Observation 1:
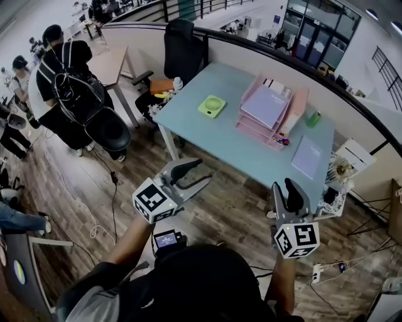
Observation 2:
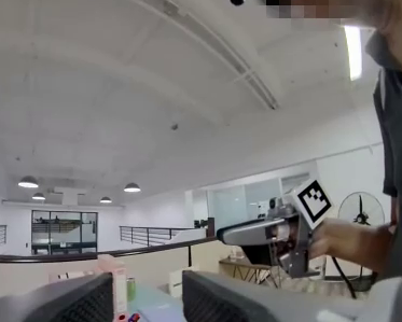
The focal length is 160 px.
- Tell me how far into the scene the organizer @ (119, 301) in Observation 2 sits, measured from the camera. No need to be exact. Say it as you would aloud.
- Forty-two centimetres.
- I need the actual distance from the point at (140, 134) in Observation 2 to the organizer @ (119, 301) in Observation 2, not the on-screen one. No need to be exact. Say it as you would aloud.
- Four hundred seventeen centimetres.
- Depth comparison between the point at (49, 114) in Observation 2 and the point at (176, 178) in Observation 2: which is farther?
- The point at (176, 178) in Observation 2.
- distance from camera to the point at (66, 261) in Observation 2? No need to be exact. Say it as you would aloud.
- Sixty-three centimetres.
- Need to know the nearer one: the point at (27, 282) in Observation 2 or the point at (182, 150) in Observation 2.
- The point at (27, 282) in Observation 2.
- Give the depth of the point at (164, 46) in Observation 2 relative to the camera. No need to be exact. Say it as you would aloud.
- Two hundred twenty-one centimetres.
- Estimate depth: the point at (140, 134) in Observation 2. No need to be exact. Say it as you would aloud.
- Four hundred seventeen centimetres.
